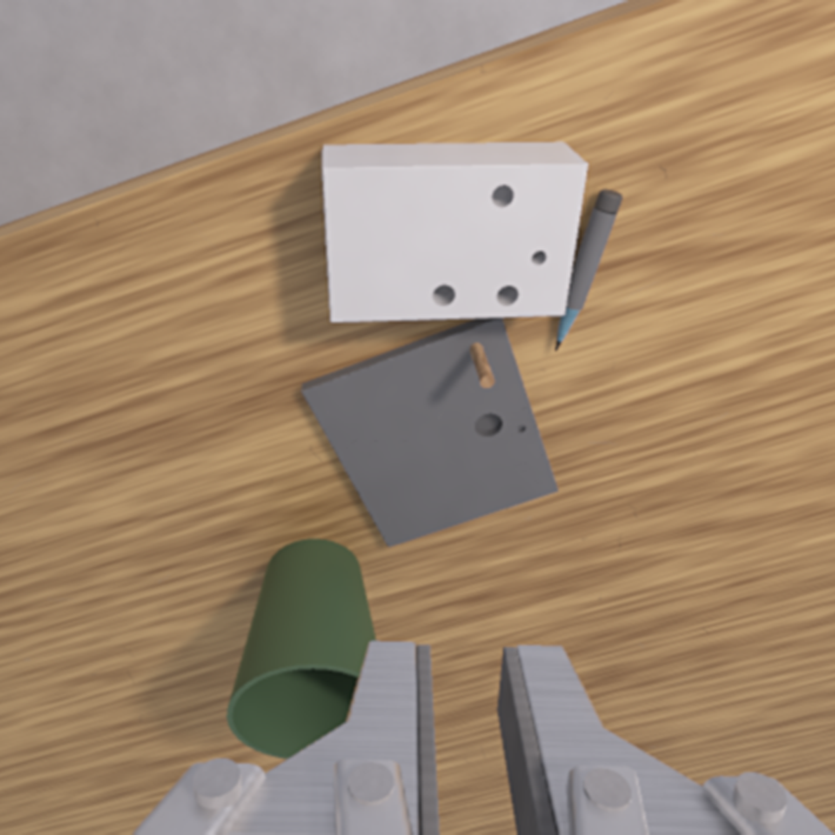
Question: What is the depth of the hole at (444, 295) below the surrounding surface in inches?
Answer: 0.5 in.

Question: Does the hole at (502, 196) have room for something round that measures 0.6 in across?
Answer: No.

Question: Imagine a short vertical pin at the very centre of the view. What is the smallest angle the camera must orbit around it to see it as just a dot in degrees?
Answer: 35°.

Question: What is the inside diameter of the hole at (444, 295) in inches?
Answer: 0.4 in.

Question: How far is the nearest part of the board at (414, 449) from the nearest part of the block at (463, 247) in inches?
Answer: 0.6 in.

